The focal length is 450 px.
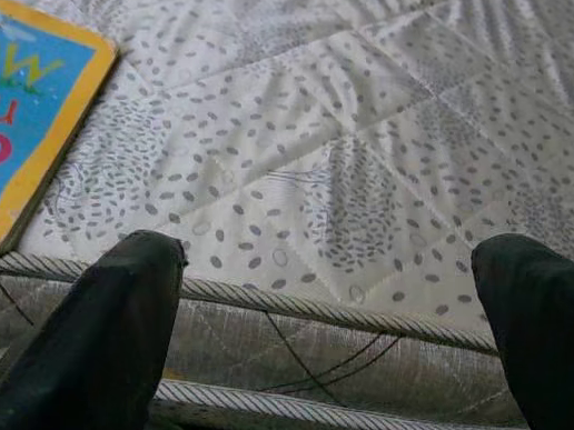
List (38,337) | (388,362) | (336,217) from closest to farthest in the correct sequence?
(38,337) → (388,362) → (336,217)

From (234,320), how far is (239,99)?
0.17 meters

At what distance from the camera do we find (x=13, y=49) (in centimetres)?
29.9

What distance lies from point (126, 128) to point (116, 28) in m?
0.11

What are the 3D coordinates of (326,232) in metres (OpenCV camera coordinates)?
(0.025, 0.011, 0.280)

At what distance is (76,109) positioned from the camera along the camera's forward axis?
292 millimetres

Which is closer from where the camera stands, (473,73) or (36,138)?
(36,138)

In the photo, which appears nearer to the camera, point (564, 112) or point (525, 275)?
point (525, 275)

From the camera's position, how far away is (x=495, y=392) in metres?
0.26

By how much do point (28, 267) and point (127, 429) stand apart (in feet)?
0.63

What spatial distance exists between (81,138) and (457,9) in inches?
15.46

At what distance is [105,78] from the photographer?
0.32 m

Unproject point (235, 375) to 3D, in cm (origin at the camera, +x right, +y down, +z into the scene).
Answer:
(-3.0, 9.3, 26.0)

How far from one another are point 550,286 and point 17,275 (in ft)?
0.80

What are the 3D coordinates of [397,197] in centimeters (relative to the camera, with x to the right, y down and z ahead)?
(7.6, -1.2, 30.8)

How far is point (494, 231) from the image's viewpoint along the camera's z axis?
306mm

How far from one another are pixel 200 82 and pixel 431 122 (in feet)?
0.59

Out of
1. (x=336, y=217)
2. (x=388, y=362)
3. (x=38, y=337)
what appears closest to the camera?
(x=38, y=337)

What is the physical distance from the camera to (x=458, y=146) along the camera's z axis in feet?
1.14

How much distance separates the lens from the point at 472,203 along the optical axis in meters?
0.32

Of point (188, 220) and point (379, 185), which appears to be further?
point (379, 185)

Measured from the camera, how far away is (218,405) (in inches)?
10.67

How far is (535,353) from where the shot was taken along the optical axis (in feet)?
0.26
